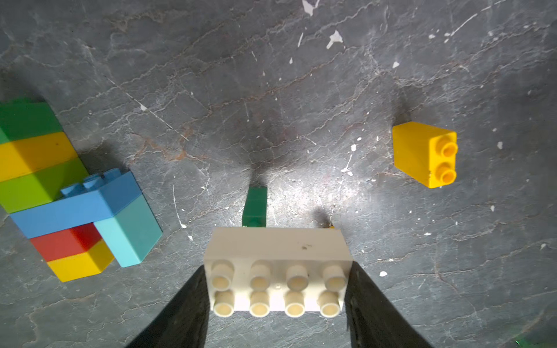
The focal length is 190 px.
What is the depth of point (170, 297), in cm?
19.4
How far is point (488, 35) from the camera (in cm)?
12.9
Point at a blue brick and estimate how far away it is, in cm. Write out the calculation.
Pixel: (91, 202)
Edge pixels: (68, 187), (85, 223)
Apparent span = sqrt((85 - 68)**2 + (223 - 187)**2) = 40 px
Actual span ~ 2.4 cm
Depth = focal length * actual span / apparent span = 190 * 2.4 / 40 = 11.4 cm
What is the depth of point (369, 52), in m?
0.129
